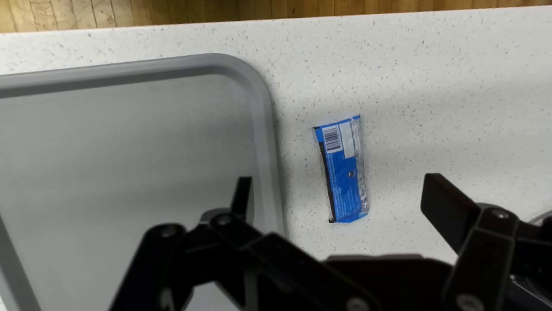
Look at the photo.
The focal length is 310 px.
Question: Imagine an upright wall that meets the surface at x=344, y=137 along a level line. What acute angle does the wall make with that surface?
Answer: 81°

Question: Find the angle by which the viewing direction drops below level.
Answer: 69°

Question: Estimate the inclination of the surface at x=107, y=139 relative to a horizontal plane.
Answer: 0°

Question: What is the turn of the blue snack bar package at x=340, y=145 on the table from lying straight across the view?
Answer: 79°

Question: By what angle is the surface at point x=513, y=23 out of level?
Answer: 0°

